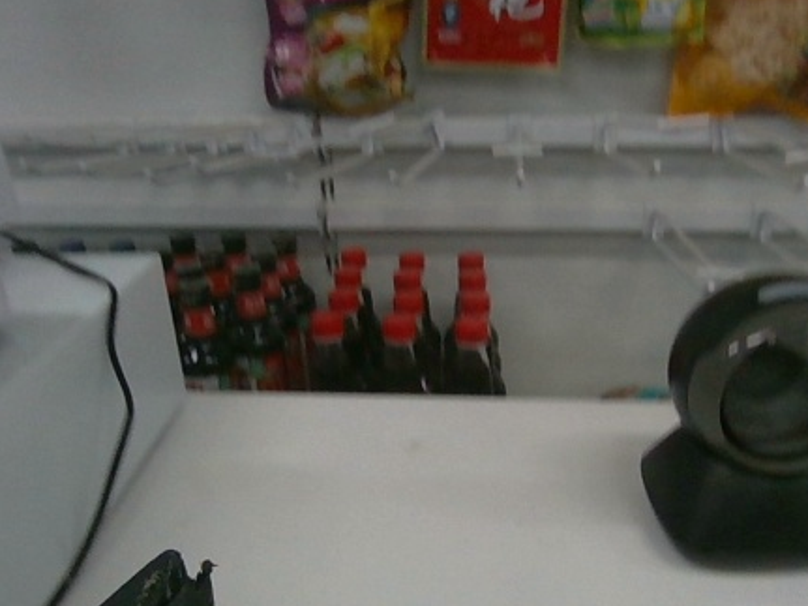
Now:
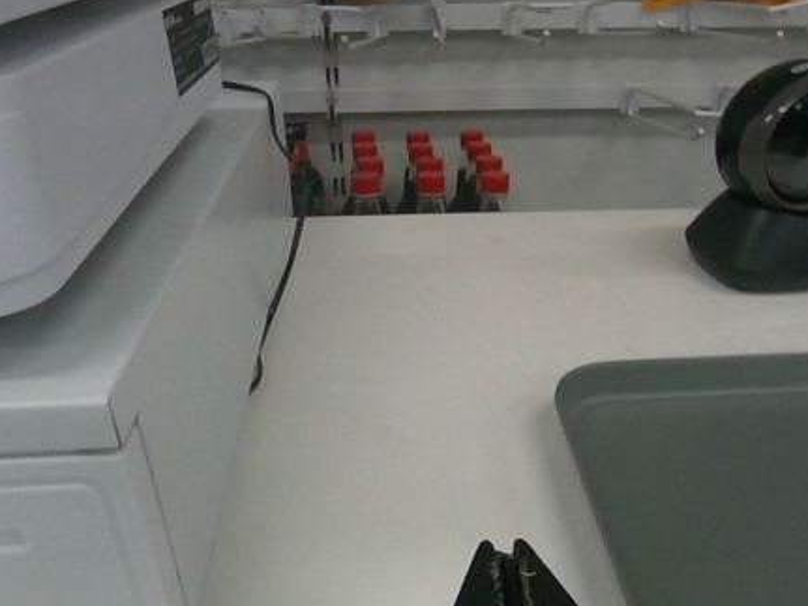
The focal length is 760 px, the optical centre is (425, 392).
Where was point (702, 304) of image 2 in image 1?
[635, 589]
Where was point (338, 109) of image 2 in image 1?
[331, 225]
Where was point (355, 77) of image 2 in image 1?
[351, 191]
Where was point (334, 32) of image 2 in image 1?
[326, 148]
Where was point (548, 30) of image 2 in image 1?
[561, 147]
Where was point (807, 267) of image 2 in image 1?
[787, 542]
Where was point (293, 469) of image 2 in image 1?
out of view
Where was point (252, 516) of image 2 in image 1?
out of view
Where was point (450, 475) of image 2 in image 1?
out of view
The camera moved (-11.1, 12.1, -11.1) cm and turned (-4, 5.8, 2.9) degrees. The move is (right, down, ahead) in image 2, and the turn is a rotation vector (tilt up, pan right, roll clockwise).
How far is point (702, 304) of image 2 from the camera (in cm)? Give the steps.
In image 1: (635, 589)
Lens distortion: small
With the camera's turn undone = (635, 589) rotated by (4, -5.8, -2.9) degrees = (560, 521)
Disparity in y = 521 - 304 = 217 px
Pixels from centre = 521 - 392 = 129 px
Depth = (focal length × move down - pixels from centre × move ahead) / disparity = (760 × 12.1 - 129 × (-11.1)) / 217 = (9196 - (-1431.9)) / 217 = 10627.9 / 217 = 49.0 cm
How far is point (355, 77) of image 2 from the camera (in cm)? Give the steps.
In image 1: (351, 191)
Lens distortion: small
With the camera's turn undone = (351, 191) rotated by (4, -5.8, -2.9) degrees = (258, 135)
Disparity in x = 258 - 355 = -97 px
Pixels from centre = 258 - 425 = -167 px
Depth = (focal length × move right - pixels from centre × move ahead) / disparity = (760 × (-11.1) - (-167) × (-11.1)) / (-97) = (-8436 - 1853.7) / (-97) = -10289.7 / (-97) = 106.1 cm
